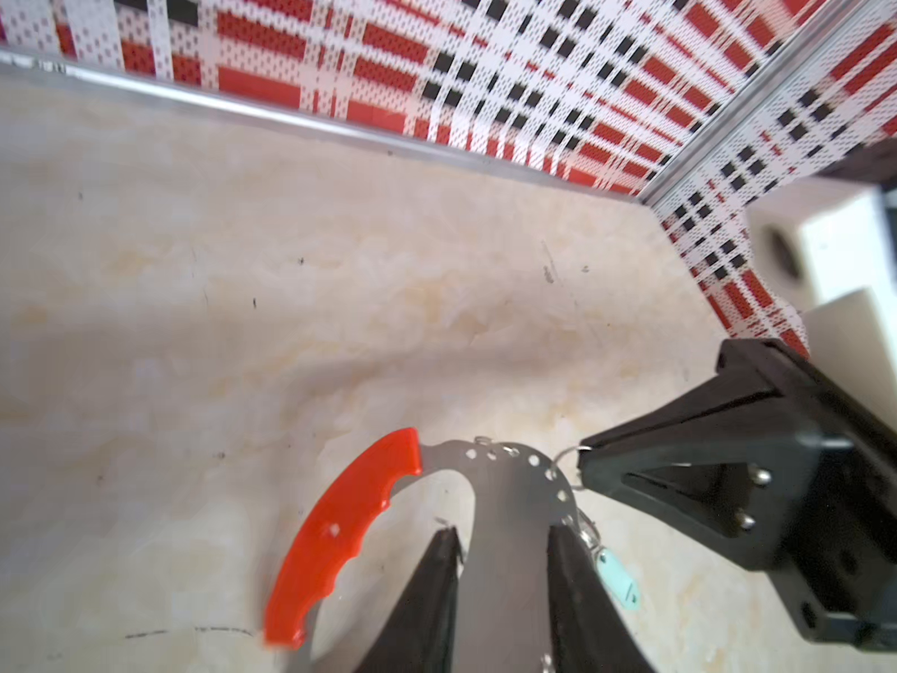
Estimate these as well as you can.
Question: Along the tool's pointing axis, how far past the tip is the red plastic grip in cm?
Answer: approximately 4.8cm

